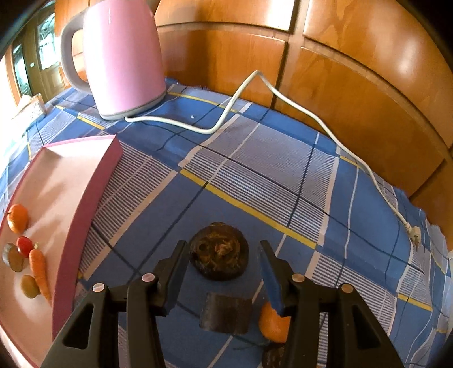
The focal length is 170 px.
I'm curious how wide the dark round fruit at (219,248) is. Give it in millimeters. 44
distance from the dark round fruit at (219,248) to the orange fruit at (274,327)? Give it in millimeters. 72
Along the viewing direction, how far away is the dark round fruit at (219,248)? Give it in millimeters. 124
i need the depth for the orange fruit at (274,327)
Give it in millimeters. 90
